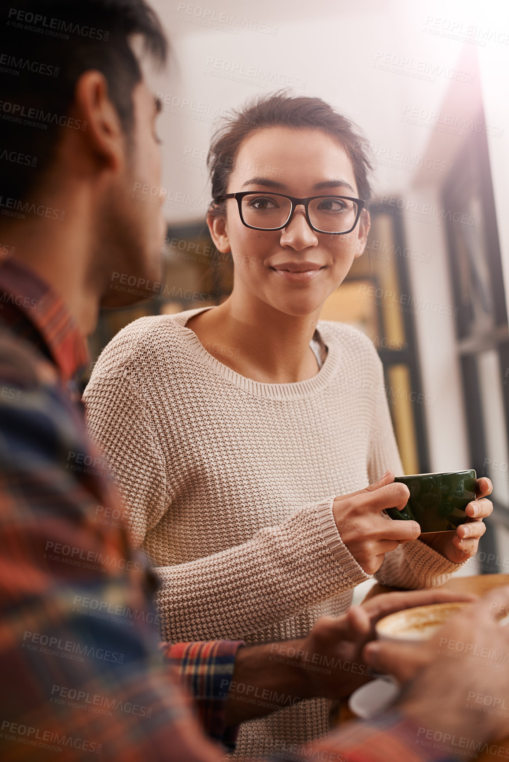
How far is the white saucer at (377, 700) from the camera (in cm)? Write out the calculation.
Endpoints: (352, 712), (397, 682)
Real size: about 4.6 cm
Size in the image = sqrt((397 - 352)^2 + (712 - 682)^2) = 54 px
Focal length: about 540 px
Distance = focal length * real size / size in the image = 540 * 4.6 / 54 = 46.0 cm
